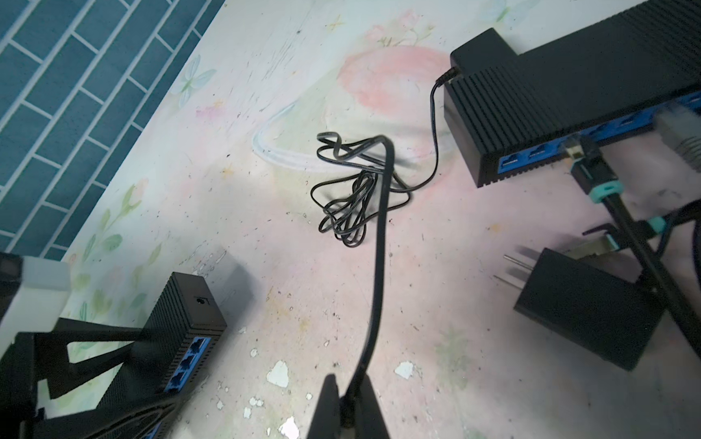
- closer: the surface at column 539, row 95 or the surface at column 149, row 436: surface at column 539, row 95
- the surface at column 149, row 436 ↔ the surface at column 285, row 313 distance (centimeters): 14
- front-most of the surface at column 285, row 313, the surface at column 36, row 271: surface at column 36, row 271
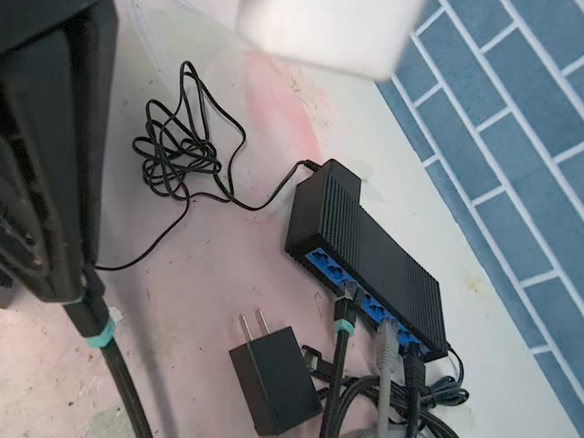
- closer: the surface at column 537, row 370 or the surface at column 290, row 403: surface at column 290, row 403
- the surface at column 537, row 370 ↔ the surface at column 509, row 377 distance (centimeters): 6
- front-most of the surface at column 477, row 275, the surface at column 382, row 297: surface at column 382, row 297
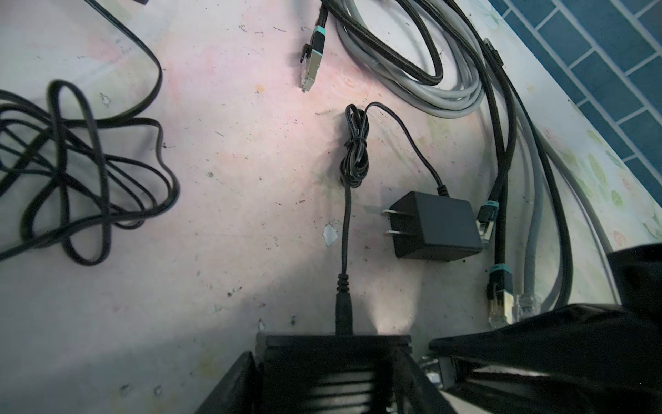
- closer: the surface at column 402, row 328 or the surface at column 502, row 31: surface at column 402, row 328
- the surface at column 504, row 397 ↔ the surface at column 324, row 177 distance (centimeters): 14
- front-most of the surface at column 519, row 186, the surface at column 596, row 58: surface at column 519, row 186
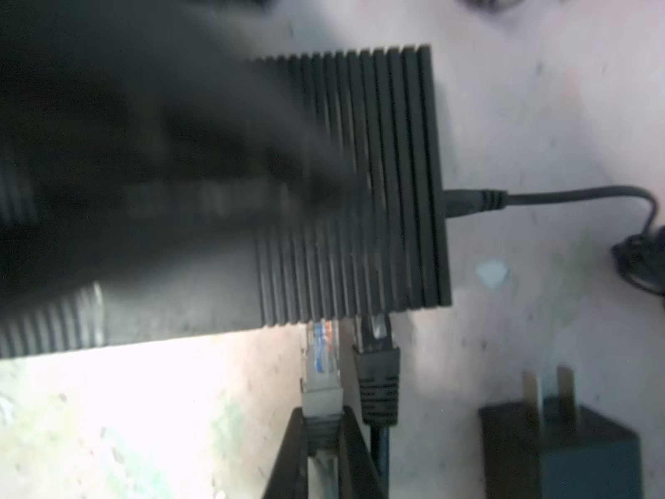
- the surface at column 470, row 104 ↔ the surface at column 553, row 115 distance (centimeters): 3
